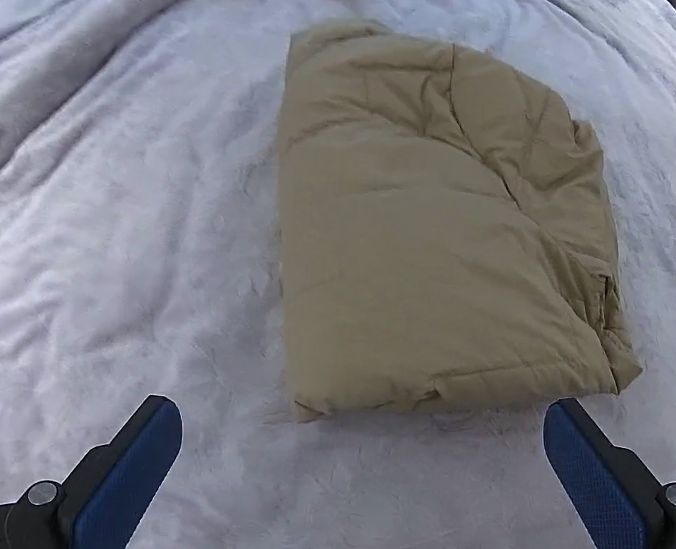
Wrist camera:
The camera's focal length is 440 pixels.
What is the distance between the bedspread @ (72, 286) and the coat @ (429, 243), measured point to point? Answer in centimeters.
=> 33.3 cm
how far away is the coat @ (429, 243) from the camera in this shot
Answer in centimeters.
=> 32.7 cm
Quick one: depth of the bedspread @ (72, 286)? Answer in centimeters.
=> 37.4 cm
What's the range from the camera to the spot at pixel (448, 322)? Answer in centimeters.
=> 30.3 cm
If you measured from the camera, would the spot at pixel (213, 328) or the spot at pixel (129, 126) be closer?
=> the spot at pixel (213, 328)
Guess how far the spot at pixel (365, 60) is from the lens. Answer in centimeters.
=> 38.9 cm
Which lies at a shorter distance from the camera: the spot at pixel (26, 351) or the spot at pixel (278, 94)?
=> the spot at pixel (26, 351)
